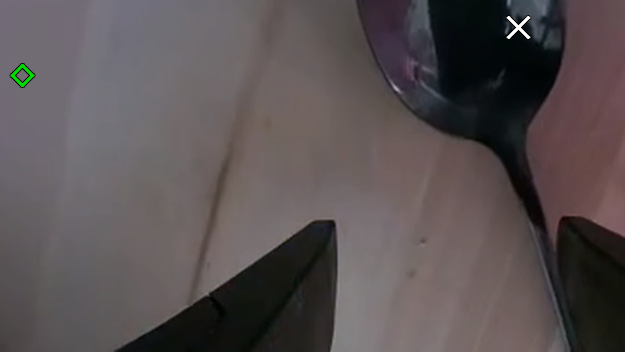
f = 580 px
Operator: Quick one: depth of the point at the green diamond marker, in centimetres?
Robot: 15.5cm
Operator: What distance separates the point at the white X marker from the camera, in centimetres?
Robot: 12.1cm
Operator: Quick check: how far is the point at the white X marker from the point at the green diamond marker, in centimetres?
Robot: 12.0cm
